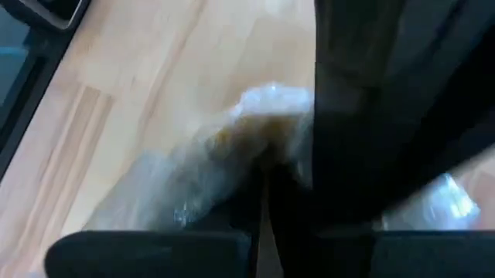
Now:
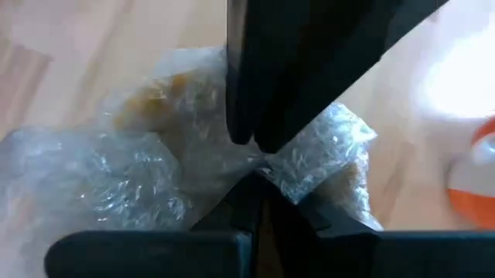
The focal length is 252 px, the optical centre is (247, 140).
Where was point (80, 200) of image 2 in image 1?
hidden
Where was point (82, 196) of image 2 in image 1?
hidden
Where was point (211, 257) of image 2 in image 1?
on the gripper
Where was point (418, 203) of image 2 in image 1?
hidden
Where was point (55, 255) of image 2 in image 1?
on the gripper
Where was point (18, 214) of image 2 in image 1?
hidden
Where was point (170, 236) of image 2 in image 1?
on the gripper
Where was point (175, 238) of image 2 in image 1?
on the gripper
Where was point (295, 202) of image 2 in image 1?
on the gripper
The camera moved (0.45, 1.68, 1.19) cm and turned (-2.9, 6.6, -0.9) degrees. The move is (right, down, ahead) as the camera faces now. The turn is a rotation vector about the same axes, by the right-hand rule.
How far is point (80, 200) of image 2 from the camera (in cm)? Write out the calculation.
Same point in image 1: hidden, so can't triangulate
Depth ≈ 9.2 cm
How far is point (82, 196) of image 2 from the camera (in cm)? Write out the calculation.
Same point in image 1: hidden, so can't triangulate
Depth ≈ 9.2 cm
